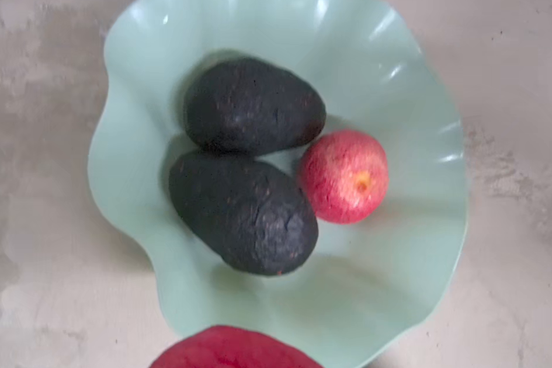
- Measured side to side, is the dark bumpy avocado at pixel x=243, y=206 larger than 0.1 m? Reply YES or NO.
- NO
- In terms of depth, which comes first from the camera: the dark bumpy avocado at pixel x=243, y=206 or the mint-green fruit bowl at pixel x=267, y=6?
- The dark bumpy avocado
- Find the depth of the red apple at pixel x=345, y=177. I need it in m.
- Approximately 0.236 m
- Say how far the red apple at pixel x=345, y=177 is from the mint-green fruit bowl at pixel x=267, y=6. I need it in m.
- Approximately 0.114 m
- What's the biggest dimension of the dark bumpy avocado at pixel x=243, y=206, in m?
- Approximately 0.088 m
